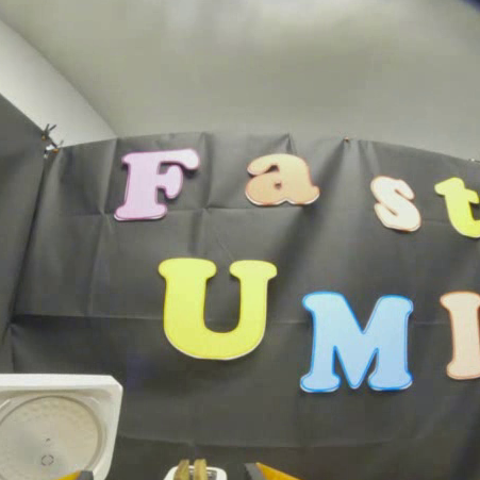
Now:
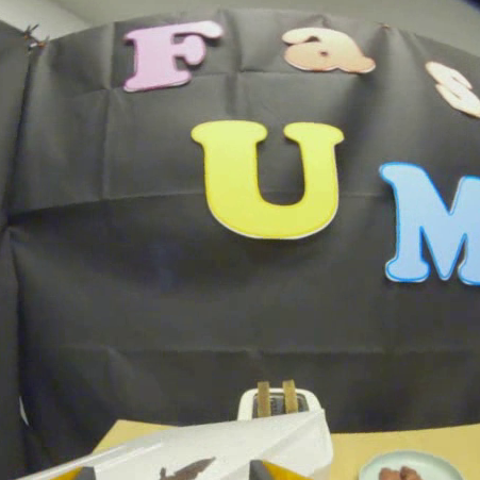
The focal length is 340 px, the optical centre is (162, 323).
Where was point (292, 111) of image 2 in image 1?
[241, 246]
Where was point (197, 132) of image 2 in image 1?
[163, 267]
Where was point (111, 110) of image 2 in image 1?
[101, 235]
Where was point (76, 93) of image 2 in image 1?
[76, 212]
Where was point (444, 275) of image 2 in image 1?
[354, 384]
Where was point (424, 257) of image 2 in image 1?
[335, 371]
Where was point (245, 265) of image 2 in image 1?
[190, 375]
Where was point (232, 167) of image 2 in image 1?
[185, 300]
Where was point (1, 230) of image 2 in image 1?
[6, 325]
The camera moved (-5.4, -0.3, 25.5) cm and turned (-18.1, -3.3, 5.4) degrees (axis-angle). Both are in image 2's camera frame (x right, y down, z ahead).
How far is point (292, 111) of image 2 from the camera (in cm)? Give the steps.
Same point in image 1: (241, 246)
Lens distortion: too large to triangulate
Depth: about 64.1 cm
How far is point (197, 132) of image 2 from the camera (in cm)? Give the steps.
Same point in image 1: (163, 267)
Lens distortion: too large to triangulate
Depth: about 72.0 cm
